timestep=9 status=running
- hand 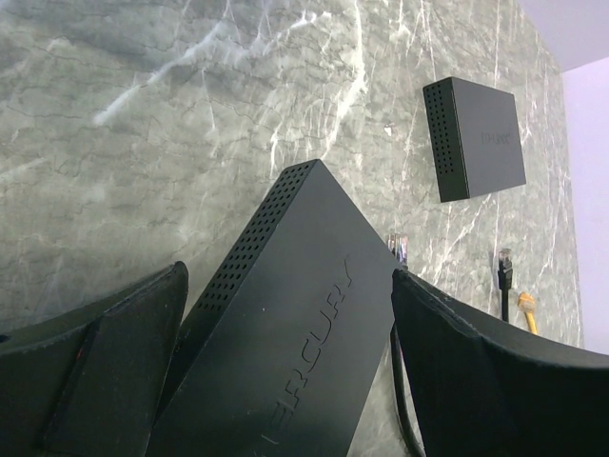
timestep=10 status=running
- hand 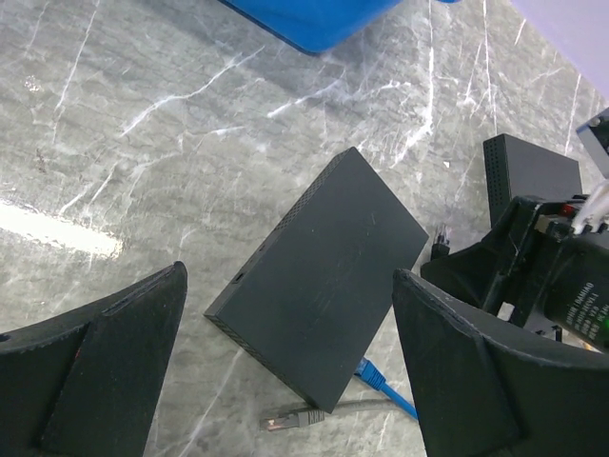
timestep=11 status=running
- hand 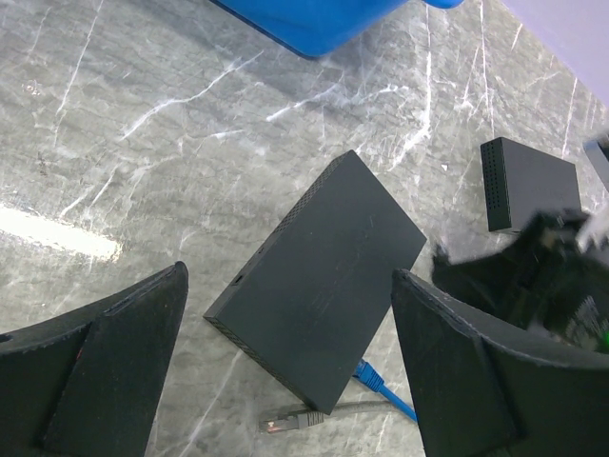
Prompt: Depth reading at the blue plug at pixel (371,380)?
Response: 0.265m

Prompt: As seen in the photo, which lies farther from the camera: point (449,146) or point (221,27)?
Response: point (449,146)

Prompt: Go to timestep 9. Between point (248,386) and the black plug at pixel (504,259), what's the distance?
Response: 0.326m

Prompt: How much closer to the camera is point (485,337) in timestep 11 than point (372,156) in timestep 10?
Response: 0.242m

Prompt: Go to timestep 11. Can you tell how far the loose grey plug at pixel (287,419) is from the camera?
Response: 0.241m

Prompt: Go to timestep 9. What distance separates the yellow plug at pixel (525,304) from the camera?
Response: 0.430m

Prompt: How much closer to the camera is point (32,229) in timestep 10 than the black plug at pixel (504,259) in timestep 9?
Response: 0.183m

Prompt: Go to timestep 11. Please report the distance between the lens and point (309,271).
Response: 0.244m

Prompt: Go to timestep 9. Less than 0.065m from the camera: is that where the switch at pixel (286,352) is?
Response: no

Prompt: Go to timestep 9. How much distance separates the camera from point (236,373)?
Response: 0.139m

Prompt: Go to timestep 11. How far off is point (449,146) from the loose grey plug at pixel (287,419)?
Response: 0.302m

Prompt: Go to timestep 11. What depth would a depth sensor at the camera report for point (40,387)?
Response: 0.068m

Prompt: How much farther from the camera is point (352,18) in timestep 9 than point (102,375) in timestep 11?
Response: 0.165m

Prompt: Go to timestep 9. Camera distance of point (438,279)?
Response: 0.305m

